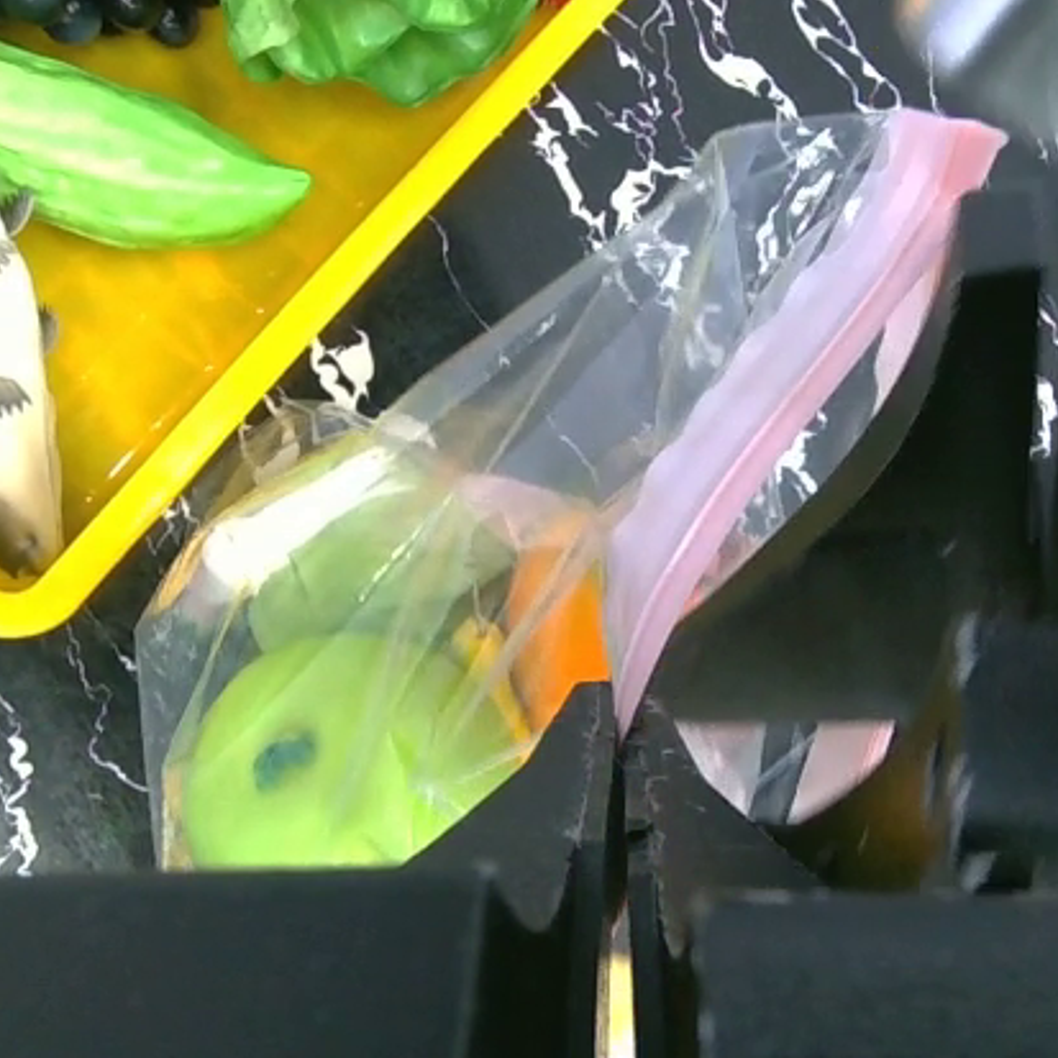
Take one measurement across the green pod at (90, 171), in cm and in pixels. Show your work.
Actual size ≈ 4.5 cm
Edge pixels: (69, 232), (121, 87)
Size in pixels = √((121 − 69)² + (232 − 87)²) = 154 px
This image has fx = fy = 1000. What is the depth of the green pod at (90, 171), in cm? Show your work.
Distance = focal length × actual size / size in pixels = 1000 × 4.5 / 154 = 29.2 cm
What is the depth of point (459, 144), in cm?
31.8
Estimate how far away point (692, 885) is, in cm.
7.8
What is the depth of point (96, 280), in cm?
32.6
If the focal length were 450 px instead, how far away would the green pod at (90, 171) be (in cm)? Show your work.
Distance = focal length × actual size / size in pixels = 450 × 4.5 / 154 = 13.1 cm
